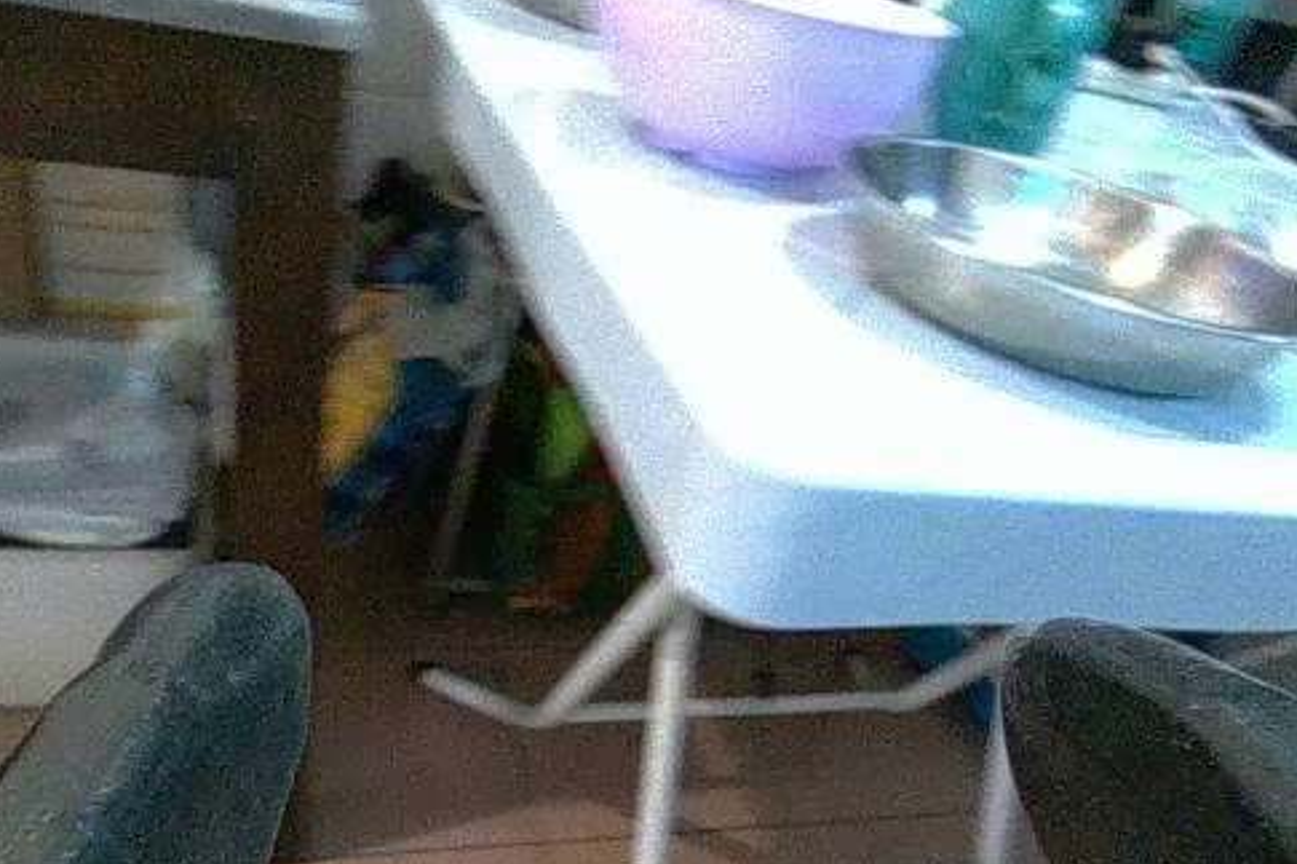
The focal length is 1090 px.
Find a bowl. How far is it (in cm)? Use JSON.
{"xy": [752, 68], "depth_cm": 39.1}
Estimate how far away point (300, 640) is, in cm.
9.6
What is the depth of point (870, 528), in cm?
24.8
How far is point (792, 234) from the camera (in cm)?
38.6
